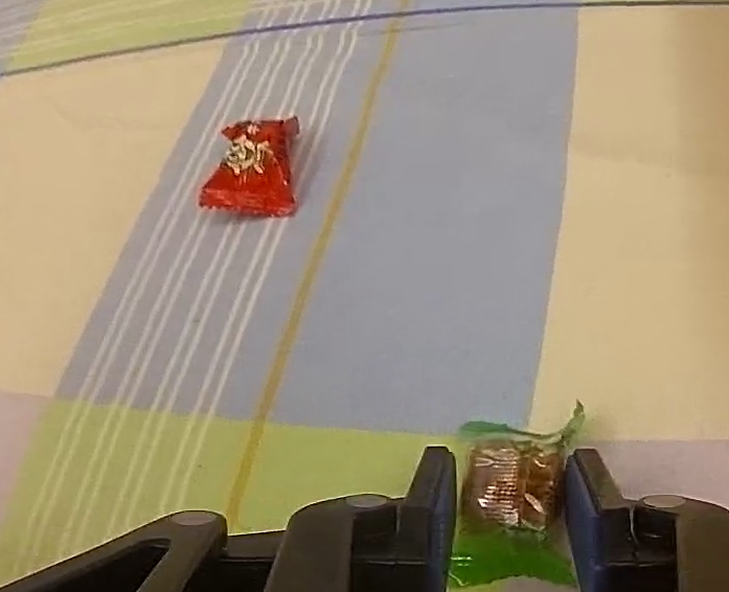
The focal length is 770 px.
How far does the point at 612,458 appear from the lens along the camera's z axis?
6.84 inches

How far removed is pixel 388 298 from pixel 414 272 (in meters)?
0.01

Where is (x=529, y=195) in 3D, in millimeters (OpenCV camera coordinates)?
(49, -30, 227)

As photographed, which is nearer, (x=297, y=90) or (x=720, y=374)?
(x=720, y=374)

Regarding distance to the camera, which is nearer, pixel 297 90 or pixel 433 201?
pixel 433 201

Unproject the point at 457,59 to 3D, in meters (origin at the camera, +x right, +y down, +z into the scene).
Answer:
(0.032, -0.086, 0.274)

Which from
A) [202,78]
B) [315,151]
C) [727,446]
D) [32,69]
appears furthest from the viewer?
[32,69]

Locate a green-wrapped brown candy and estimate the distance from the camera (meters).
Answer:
(513, 483), 0.133 meters

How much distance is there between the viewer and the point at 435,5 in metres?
0.30

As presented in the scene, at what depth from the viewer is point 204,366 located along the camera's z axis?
22.6 cm

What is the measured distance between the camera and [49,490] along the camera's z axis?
0.22 metres

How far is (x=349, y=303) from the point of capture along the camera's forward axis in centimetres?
22.3

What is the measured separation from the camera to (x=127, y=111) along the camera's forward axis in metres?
0.32

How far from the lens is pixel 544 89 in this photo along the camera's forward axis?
25.2cm

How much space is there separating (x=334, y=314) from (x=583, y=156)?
0.09 metres

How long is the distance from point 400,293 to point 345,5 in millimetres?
156

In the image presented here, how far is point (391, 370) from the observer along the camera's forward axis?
0.677 ft
